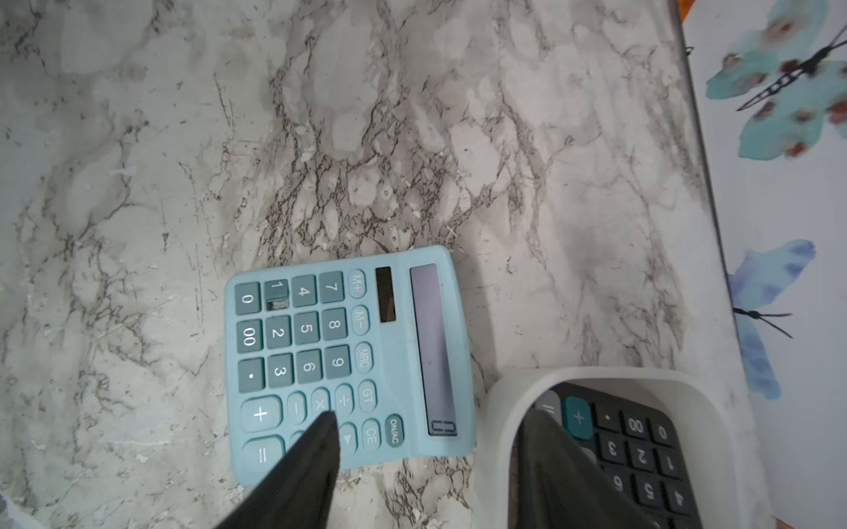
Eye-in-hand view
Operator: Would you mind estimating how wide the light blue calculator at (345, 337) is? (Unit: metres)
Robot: 0.142m
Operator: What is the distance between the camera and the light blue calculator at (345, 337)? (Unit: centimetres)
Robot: 17.9cm
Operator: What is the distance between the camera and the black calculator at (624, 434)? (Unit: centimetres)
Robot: 17.8cm
